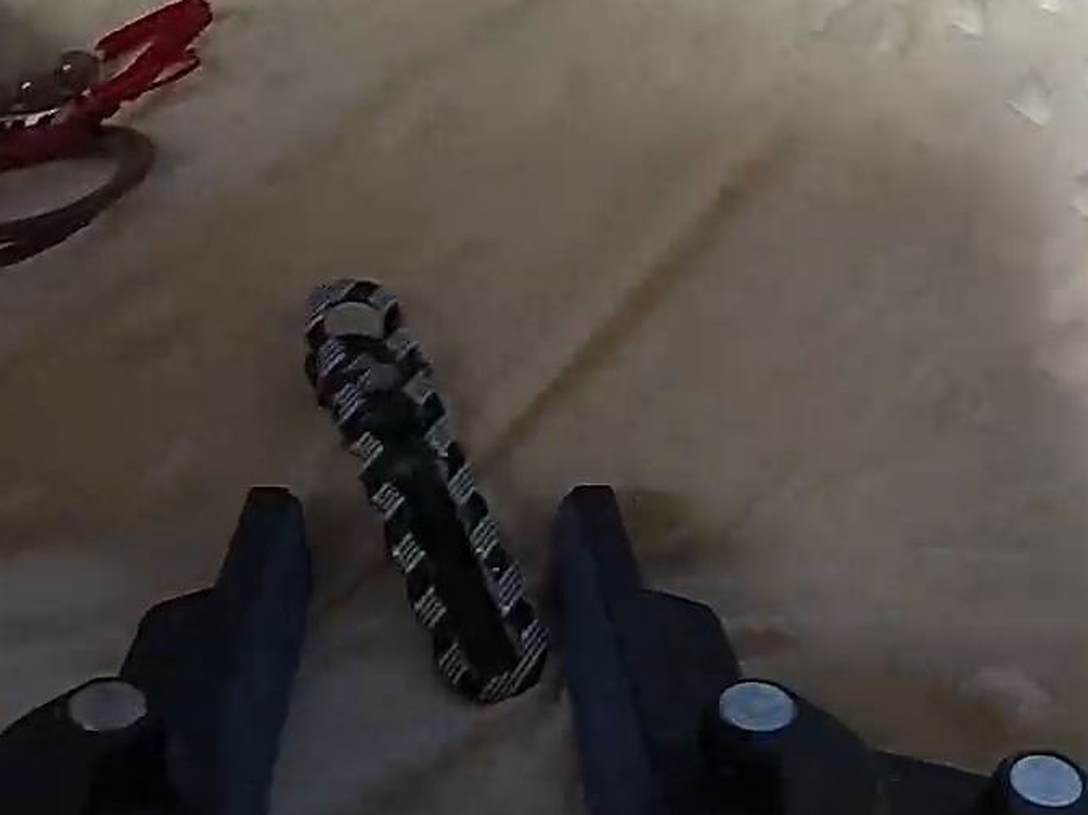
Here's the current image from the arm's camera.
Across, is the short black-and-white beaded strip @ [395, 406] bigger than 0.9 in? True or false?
False

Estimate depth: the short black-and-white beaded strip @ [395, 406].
11.9 cm

